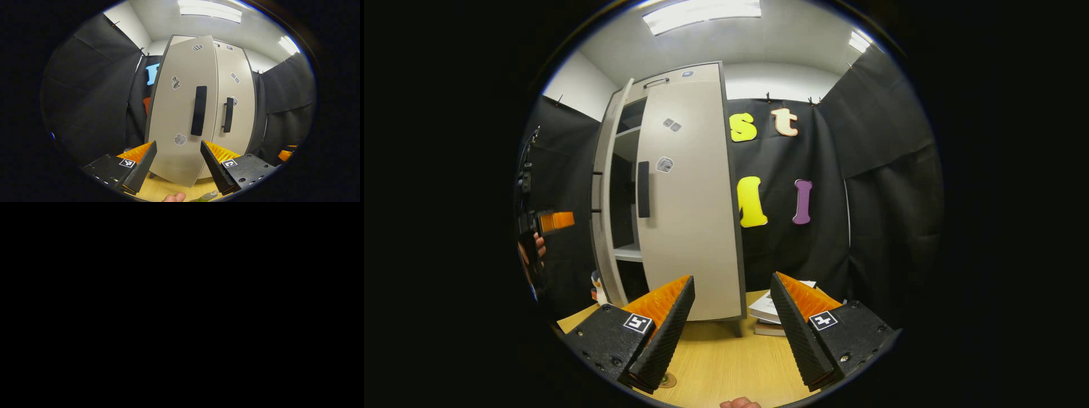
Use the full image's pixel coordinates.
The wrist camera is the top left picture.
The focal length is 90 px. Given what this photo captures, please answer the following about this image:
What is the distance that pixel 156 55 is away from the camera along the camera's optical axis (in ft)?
4.08

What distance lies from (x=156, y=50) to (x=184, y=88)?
6.367 ft

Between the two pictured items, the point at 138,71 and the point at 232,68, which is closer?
the point at 232,68

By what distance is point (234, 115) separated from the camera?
0.32 metres

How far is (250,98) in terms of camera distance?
344 millimetres

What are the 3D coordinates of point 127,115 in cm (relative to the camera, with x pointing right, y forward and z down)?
(-65.5, 98.8, 20.1)

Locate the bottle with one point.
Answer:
(207, 196)

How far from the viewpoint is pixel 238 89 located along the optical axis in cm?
33.7

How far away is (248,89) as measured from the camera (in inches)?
13.73

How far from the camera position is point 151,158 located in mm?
105

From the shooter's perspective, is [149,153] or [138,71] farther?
[138,71]

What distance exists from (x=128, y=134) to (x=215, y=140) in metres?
1.09

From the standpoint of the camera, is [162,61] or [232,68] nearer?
[232,68]

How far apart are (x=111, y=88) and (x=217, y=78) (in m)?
0.92

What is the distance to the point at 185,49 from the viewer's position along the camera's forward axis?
0.39 m

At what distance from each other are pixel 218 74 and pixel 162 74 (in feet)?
0.81

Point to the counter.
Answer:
[157, 191]

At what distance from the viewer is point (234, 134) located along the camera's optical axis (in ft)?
1.00

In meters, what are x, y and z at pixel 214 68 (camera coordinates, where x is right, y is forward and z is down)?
(0.125, 0.298, -0.136)
